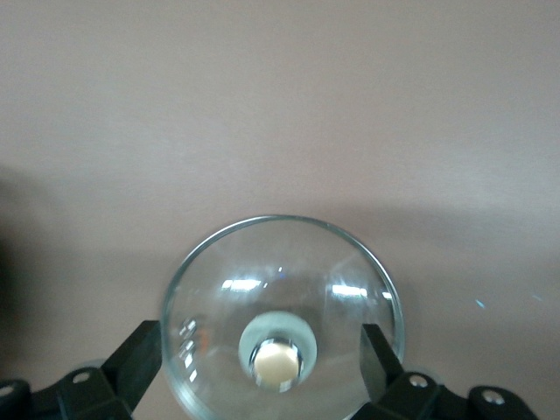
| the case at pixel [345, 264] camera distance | no case visible |
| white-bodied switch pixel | not in this picture |
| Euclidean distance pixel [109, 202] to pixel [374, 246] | 0.266 meters |
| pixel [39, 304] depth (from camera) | 0.344 meters |
